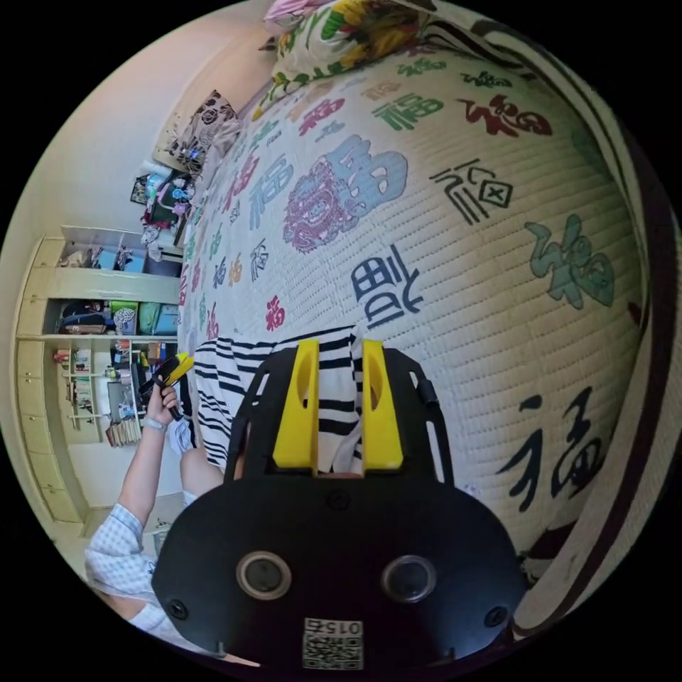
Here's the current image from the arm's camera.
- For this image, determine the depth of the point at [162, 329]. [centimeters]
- 206.6 centimeters.
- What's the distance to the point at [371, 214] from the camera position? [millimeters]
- 198 millimeters.
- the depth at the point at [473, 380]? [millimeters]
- 142 millimeters.
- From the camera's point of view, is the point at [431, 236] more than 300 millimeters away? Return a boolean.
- False
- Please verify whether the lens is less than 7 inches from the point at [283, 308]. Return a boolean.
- False
